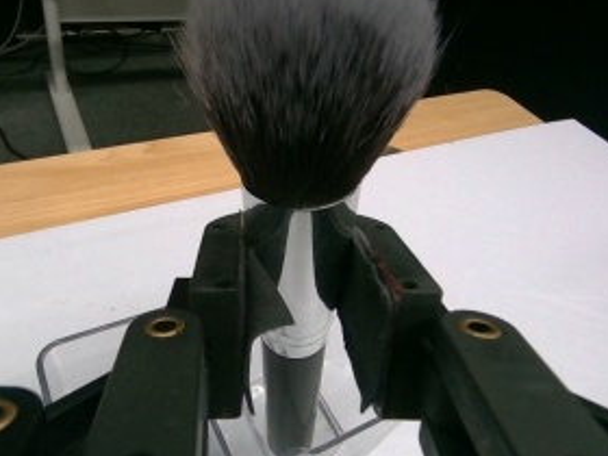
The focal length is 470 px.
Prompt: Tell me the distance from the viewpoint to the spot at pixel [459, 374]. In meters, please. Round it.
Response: 0.07 meters

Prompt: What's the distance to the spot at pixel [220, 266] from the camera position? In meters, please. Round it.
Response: 0.08 meters

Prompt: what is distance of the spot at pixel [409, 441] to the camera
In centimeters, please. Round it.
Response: 25 centimeters

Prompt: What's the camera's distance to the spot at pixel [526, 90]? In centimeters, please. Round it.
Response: 106 centimeters

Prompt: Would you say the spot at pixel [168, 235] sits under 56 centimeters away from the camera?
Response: yes

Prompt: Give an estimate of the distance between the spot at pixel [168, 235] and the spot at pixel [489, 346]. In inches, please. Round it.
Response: 11 inches

